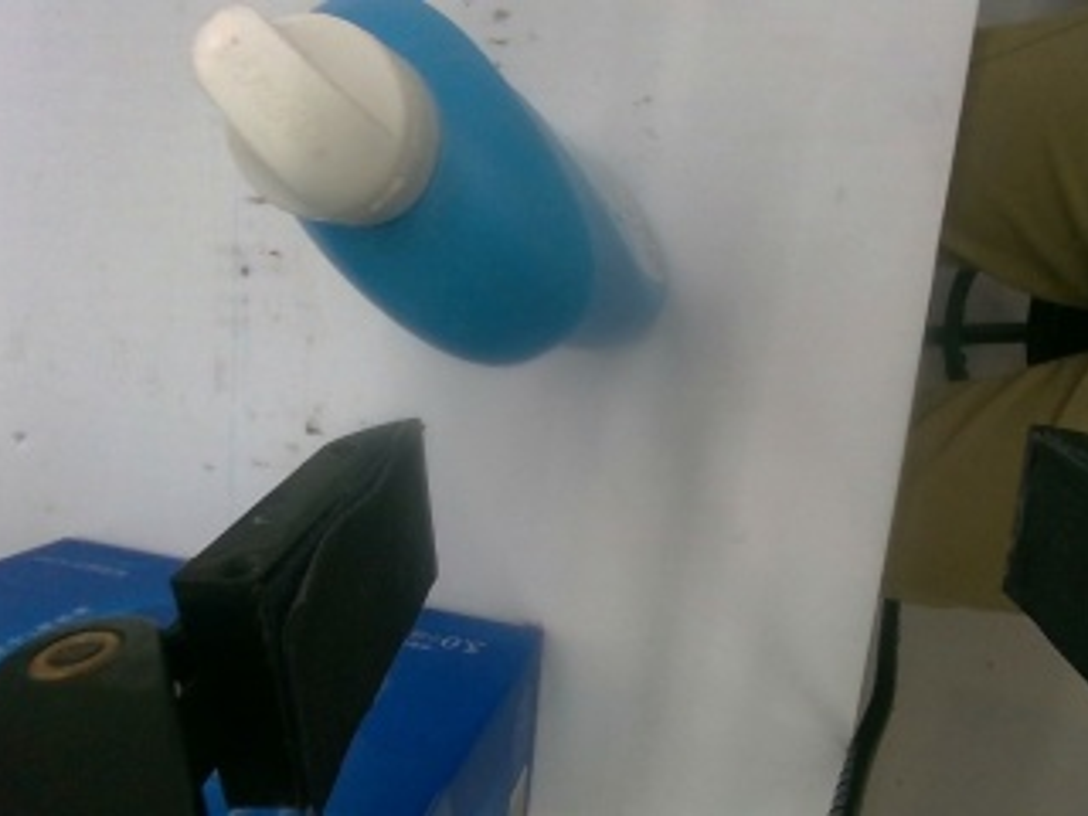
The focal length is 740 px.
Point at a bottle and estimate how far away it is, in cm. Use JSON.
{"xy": [392, 144], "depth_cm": 12.1}
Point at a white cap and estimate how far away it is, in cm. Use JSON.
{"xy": [324, 100], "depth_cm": 11.5}
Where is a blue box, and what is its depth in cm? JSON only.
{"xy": [436, 759], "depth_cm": 23.6}
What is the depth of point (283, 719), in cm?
6.7
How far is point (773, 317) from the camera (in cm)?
30.3
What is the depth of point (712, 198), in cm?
29.9
